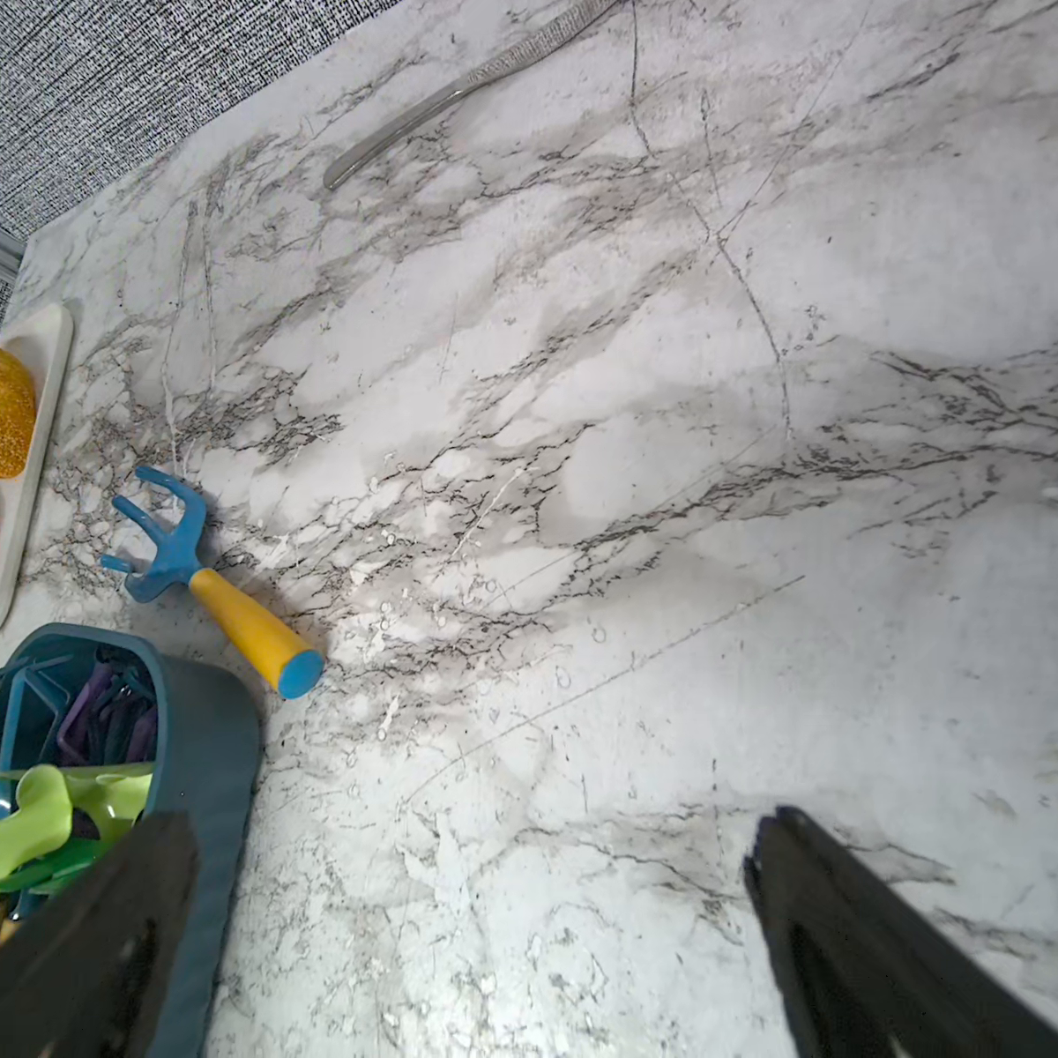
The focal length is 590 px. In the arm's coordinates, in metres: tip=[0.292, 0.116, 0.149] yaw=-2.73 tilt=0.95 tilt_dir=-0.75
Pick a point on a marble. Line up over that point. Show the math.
Marble: pixel (762, 431)
Going straight down, the gripper lands at: (670, 805)
Error right in the picture ≈ 0.050 m
Error up in the picture ≈ 0.125 m
Picture right, in the arm's axes = (cos(yaw), sin(yaw)) = (cos(-2.73), sin(-2.73)) = (-0.916, -0.400)
Picture up, in the arm's axes = (-sin(yaw), cos(yaw)) = (0.400, -0.916)
Move = error right * picture right + error up * picture up = 0.050 * (-0.916, -0.400) + 0.125 * (0.400, -0.916) = (0.004, -0.135) m
Target = tip + move = (0.292, 0.116) + (0.004, -0.135) = (0.296, -0.019) m
Length of the move = sqrt(0.004^2 + (-0.135)^2) = 0.135 m
Lined up to begin with (within 0.02 m)? 0.135 >= 0.02, so no
